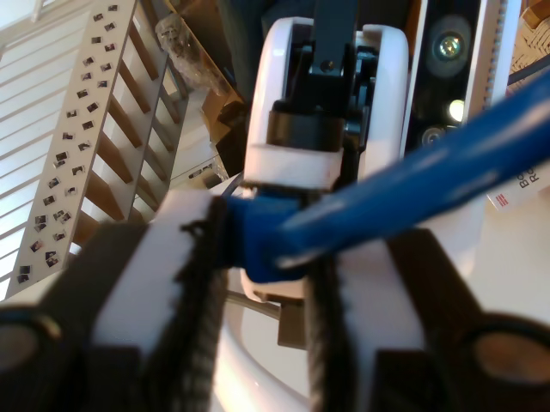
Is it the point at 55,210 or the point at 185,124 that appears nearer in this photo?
the point at 55,210

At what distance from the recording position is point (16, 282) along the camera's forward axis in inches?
119.56

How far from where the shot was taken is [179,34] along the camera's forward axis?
316.6cm

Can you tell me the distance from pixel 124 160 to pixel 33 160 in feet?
2.24

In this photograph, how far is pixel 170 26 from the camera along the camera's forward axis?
3.15m

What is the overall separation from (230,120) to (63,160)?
1286 millimetres

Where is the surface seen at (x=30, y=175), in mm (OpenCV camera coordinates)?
(-1666, -191, 3506)

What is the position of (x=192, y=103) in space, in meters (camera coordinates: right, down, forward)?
(-0.875, -1.000, 5.198)

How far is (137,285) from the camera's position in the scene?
0.245ft

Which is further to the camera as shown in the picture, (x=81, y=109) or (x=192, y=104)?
(x=192, y=104)

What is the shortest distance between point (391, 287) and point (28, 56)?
13.090 feet

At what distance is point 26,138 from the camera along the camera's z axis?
351.6cm

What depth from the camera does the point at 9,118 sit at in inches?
138.42

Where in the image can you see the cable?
[412,172]

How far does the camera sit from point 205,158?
5265 mm

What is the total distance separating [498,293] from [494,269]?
70 mm

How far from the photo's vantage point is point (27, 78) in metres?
3.53

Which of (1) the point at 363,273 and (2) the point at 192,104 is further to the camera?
(2) the point at 192,104
